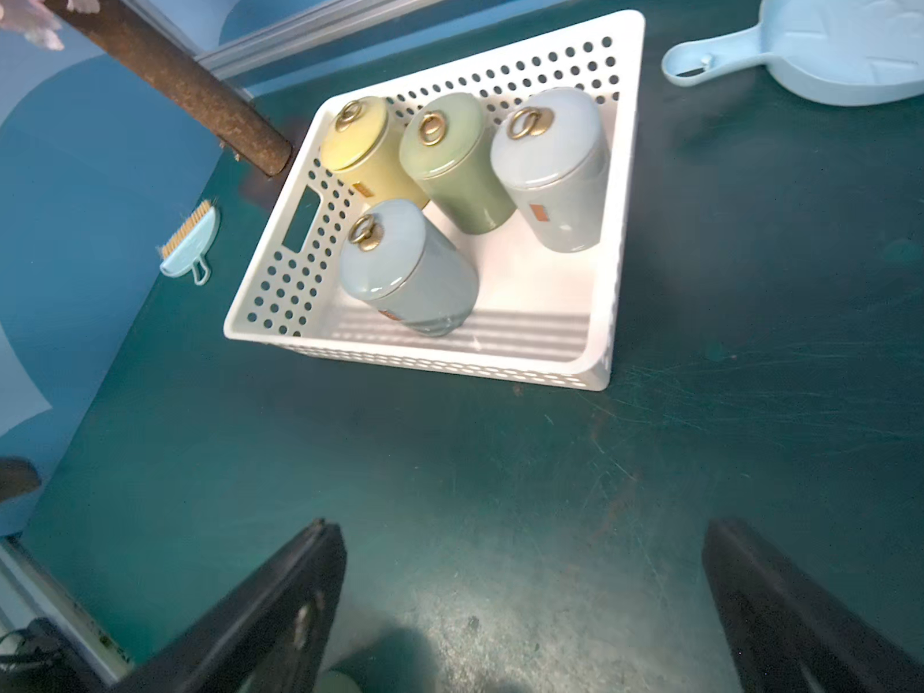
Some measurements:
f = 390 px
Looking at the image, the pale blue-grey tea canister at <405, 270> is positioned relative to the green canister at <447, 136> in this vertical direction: down.
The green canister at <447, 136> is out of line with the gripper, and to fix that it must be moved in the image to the right.
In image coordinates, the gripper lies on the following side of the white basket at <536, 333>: left.
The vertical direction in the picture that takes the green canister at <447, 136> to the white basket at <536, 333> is down.
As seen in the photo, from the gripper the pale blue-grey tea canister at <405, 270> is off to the left.
